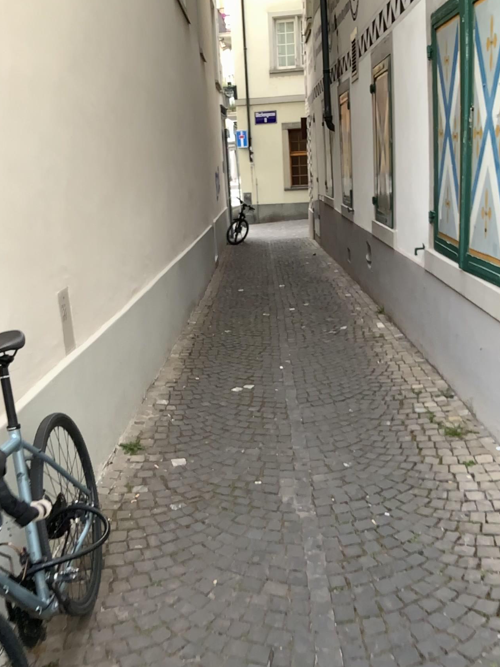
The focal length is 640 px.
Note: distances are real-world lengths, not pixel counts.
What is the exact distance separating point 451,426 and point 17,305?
2421mm

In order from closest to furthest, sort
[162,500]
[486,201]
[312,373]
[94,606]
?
[94,606]
[162,500]
[486,201]
[312,373]

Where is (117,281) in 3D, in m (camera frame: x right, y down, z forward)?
(-0.81, -0.32, 3.91)

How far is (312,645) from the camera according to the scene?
81.3 inches

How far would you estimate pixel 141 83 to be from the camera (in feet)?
16.2

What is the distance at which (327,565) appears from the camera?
248cm

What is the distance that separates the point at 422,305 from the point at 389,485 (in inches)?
84.8

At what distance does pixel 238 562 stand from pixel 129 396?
1.77 m

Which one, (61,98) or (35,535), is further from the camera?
(61,98)

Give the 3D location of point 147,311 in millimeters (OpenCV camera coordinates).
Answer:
(-730, -157, 4537)

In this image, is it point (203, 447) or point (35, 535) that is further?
point (203, 447)

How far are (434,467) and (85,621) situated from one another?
181 cm

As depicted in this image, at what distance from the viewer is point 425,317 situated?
4814 mm

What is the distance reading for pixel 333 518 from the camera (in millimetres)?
2812

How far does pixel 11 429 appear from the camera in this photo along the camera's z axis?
2.03 meters

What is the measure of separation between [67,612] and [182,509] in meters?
1.02

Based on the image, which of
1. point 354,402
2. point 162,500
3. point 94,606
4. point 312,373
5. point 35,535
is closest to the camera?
point 35,535

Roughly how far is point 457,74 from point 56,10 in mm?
2175

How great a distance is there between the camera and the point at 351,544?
102 inches

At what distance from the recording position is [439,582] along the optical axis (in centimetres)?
229

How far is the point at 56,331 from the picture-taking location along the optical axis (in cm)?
283

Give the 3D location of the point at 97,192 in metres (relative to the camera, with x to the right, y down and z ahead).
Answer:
(-0.85, -0.78, 3.56)
